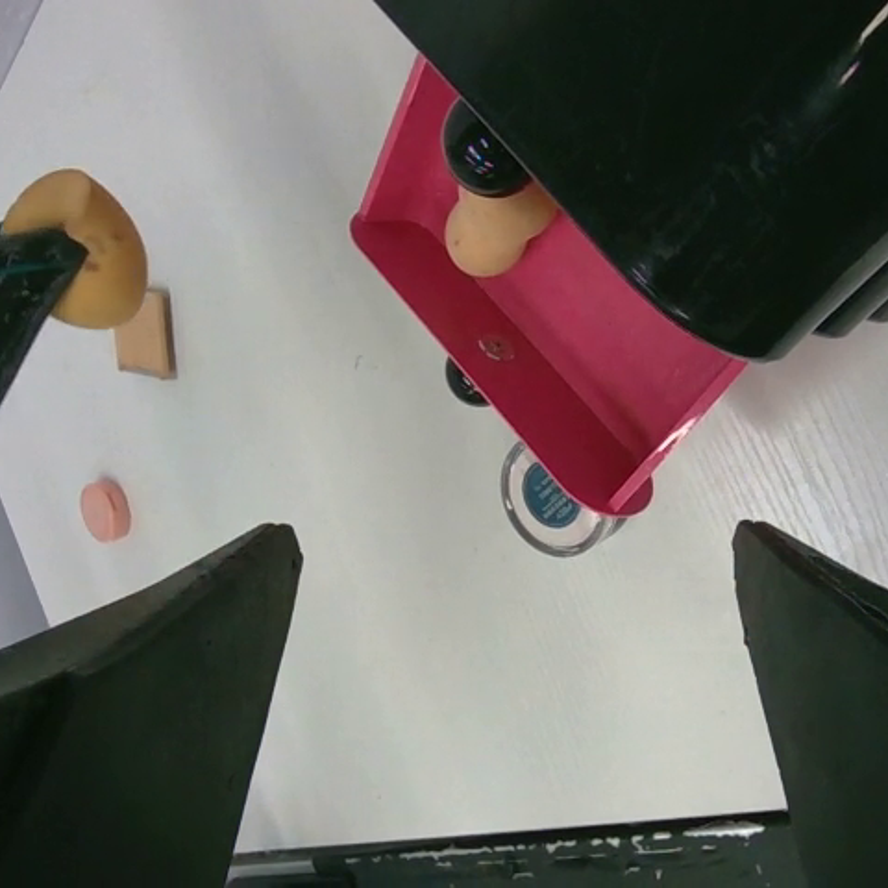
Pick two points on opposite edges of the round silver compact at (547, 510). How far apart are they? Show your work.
True span ≈ 6.0 cm
Opposite edges: (501, 475), (594, 545)
Apparent span = √((594 − 501)² + (545 − 475)²) = 116 px
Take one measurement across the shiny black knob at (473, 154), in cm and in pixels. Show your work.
True span ≈ 2.6 cm
Opposite edges: (444, 122), (507, 192)
Apparent span = √((507 − 444)² + (192 − 122)²) = 94 px
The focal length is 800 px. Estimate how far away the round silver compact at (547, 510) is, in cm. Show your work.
Depth = focal length × true span ÷ apparent span = 800 × 6.0 ÷ 116 = 41.4 cm
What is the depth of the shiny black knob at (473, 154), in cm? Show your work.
Depth = focal length × true span ÷ apparent span = 800 × 2.6 ÷ 94 = 22.1 cm
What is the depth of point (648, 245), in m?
0.164
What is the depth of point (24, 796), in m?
0.066
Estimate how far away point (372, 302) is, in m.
0.475
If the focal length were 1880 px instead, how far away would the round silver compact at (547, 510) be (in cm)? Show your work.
Depth = focal length × true span ÷ apparent span = 1880 × 6.0 ÷ 116 = 97.2 cm
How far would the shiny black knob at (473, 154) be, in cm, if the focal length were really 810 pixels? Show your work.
Depth = focal length × true span ÷ apparent span = 810 × 2.6 ÷ 94 = 22.4 cm
